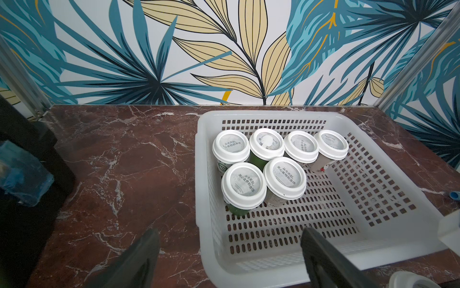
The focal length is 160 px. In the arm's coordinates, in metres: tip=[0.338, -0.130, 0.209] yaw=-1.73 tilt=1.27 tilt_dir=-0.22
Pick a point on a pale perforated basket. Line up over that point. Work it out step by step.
Pale perforated basket: pixel (248, 114)
Spot straight below the gripper: (214, 269)
Gap right in the picture ≈ 0.057 m
Gap up in the picture ≈ 0.247 m
Picture right, in the arm's axes = (cos(yaw), sin(yaw)) = (cos(-1.73), sin(-1.73)) = (-0.159, -0.987)
Picture up, in the arm's axes = (-sin(yaw), cos(yaw)) = (0.987, -0.159)
Move = gap right × picture right + gap up × picture up = 0.057 × (-0.159, -0.987) + 0.247 × (0.987, -0.159) = (0.235, -0.096) m
Goal = tip + move = (0.338, -0.130) + (0.235, -0.096) = (0.573, -0.226) m
Length of the move = √(0.235² + (-0.096)²) = 0.254 m
Already lined up (within 0.02 m)? 0.254 ≥ 0.02, so no
